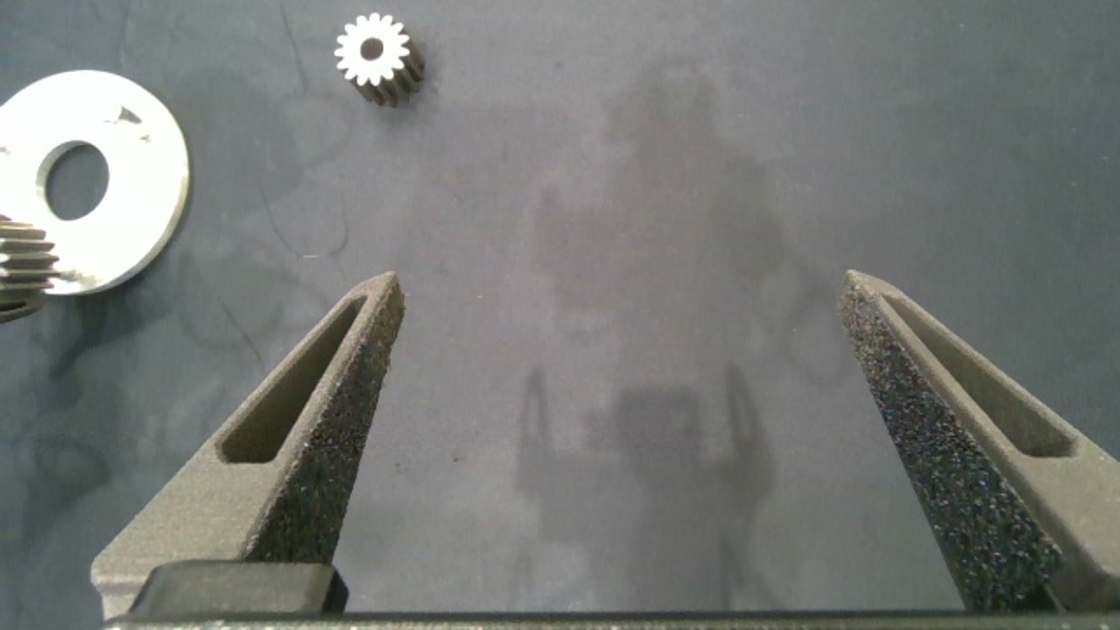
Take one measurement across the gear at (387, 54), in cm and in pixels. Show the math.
True span ≈ 3.9 cm
Endpoints: (351, 80), (410, 38)
Apparent span = √((410 − 351)² + (80 − 38)²) = 72 px
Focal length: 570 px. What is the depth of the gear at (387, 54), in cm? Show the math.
Distance from the camera = focal length × true span ÷ apparent span = 570 × 3.9 ÷ 72 = 30.9 cm
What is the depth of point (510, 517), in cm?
29.7
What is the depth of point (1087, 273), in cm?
28.0
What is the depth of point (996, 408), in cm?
8.8
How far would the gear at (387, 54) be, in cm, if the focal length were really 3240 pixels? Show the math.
Distance from the camera = focal length × true span ÷ apparent span = 3240 × 3.9 ÷ 72 = 175.5 cm
